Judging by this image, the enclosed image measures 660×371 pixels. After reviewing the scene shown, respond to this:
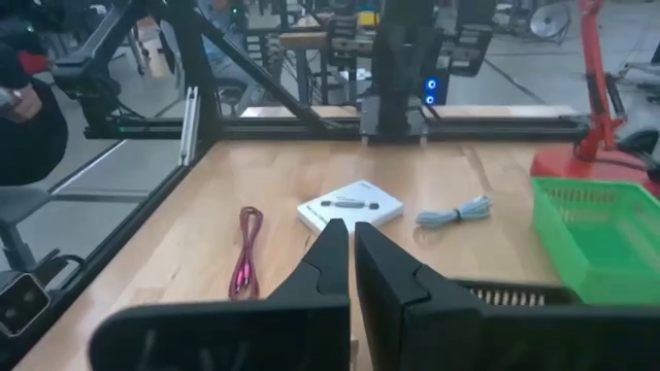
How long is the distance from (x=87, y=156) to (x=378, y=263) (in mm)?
3027

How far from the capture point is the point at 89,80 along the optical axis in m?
0.593

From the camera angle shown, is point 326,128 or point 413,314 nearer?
point 413,314

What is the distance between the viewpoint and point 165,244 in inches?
16.38

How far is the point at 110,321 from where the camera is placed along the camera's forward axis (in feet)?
0.114

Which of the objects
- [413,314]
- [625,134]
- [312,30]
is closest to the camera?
[413,314]

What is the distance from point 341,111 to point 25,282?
0.606 meters

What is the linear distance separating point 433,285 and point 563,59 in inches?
184.14

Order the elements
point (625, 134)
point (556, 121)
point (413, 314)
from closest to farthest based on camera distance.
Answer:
1. point (413, 314)
2. point (625, 134)
3. point (556, 121)

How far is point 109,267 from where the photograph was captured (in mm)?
385

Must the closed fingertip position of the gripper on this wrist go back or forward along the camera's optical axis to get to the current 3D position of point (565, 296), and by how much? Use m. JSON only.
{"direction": "forward", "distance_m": 0.157}

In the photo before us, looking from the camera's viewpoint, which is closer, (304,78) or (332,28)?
(332,28)

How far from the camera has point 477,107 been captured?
2.490 ft

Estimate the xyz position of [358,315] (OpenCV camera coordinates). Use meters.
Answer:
(0.028, 0.123, 0.317)

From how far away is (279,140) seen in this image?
2.173 ft

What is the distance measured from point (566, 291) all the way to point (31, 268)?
47.9cm

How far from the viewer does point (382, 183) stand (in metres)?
0.513

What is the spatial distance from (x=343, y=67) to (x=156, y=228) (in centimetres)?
32.1

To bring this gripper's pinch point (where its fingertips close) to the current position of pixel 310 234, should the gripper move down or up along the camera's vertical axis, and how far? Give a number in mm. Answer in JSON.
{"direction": "down", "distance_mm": 43}

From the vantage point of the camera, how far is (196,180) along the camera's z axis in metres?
0.544

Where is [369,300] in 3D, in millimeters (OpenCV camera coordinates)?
(10, 29, 84)

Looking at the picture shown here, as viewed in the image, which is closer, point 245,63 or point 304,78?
point 245,63

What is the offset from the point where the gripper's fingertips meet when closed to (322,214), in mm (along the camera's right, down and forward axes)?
(-19, 19, 318)

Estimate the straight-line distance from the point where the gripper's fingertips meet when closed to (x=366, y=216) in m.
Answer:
0.313

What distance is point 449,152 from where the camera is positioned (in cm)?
58.9

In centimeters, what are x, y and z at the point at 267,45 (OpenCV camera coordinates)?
(-34.8, -79.2, 190.1)

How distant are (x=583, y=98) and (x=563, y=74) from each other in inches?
21.76
